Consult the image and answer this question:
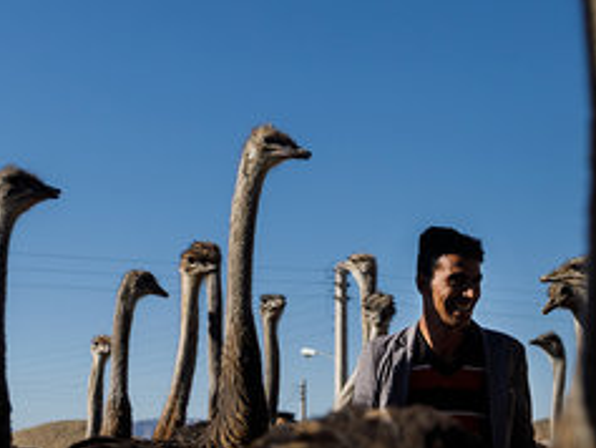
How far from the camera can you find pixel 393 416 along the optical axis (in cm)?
328

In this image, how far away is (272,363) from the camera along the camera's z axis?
1502cm

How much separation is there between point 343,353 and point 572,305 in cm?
649

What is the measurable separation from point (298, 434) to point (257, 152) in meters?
5.14

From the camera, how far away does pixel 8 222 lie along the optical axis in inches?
335

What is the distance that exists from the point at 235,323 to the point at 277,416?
3.97 m

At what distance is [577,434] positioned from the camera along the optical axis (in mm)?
2175

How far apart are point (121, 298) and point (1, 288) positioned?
5.18 m

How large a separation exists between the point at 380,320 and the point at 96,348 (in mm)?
3983

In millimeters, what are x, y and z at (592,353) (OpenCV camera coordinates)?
(471, 208, 2174)

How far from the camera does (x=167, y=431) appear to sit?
9.35 metres

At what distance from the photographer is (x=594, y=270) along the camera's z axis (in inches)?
86.9

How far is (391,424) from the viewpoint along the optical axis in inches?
127

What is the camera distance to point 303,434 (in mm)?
3313

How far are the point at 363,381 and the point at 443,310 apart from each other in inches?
14.6

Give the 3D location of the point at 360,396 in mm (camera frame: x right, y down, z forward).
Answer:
(219, 590, 4747)

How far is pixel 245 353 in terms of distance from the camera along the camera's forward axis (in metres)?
6.89

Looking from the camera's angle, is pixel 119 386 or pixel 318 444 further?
pixel 119 386

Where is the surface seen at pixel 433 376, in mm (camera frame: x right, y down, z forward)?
(476, 529, 4789)
